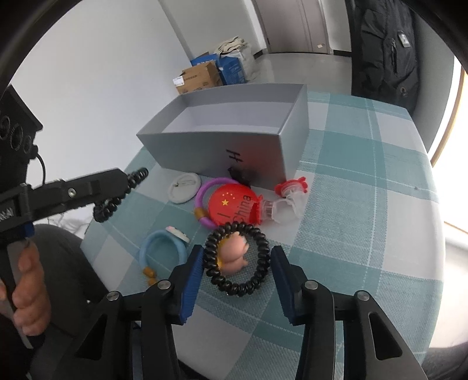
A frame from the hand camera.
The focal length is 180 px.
Q: Do you know how wide the pink toy is? Give it in centimeters. Round it.
A: 2 cm
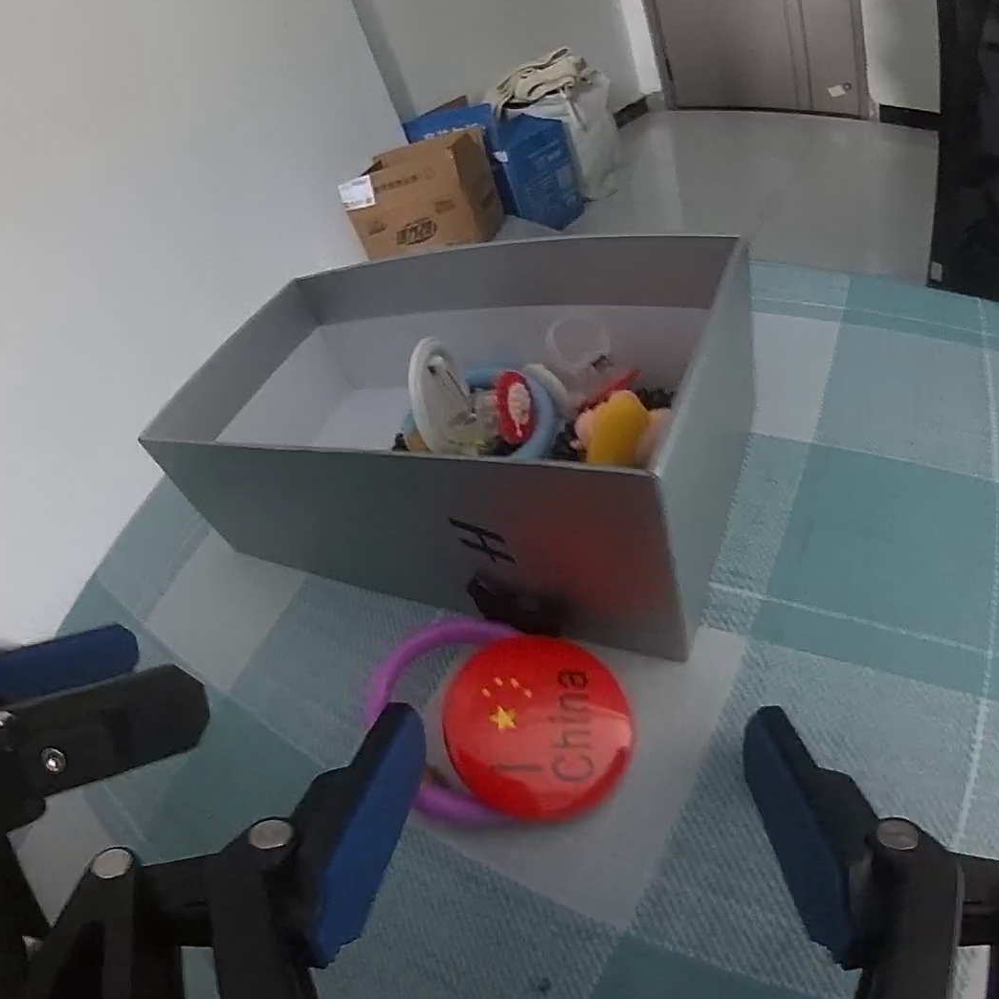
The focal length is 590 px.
Q: Do you know how wide the red badge located at (537, 717) is?
Options: 6 cm | 4 cm
A: 4 cm
